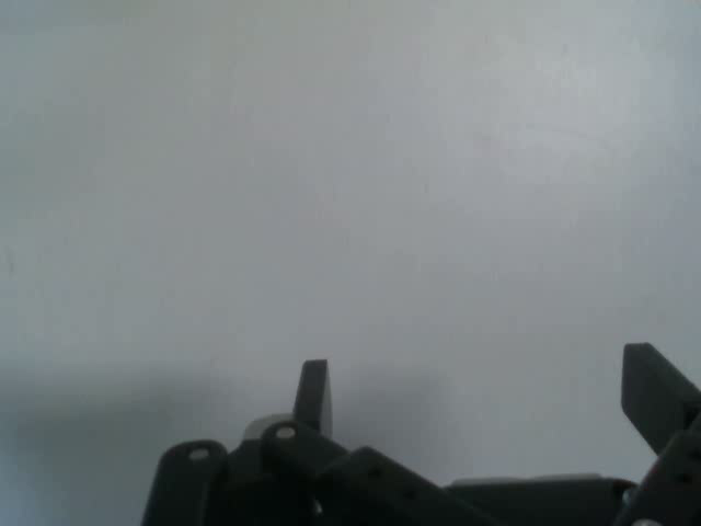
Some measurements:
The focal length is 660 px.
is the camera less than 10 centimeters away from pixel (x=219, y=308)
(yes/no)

No

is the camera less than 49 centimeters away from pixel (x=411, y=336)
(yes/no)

Yes

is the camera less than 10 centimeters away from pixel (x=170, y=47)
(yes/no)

No

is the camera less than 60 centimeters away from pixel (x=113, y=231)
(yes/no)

Yes

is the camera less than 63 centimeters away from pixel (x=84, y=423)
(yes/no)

Yes

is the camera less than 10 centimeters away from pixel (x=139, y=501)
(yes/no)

No

